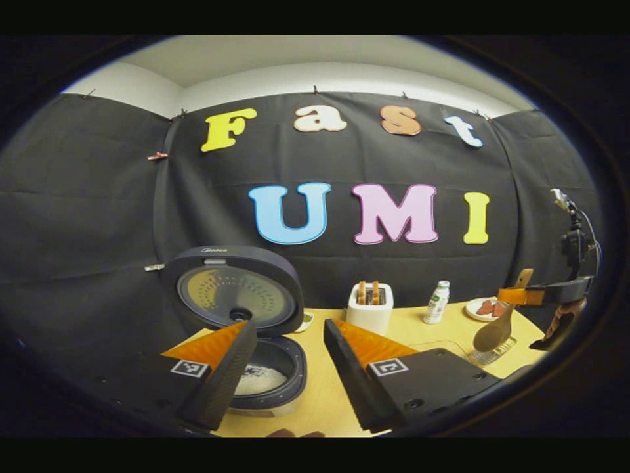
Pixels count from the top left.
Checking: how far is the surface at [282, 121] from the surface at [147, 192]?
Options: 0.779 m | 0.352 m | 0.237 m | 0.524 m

0.779 m

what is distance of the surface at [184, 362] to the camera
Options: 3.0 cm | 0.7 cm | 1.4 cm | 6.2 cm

6.2 cm

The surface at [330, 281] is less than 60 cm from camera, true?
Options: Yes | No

No

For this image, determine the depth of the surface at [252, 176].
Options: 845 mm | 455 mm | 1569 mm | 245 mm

845 mm

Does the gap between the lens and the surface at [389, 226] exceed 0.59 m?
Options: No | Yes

Yes

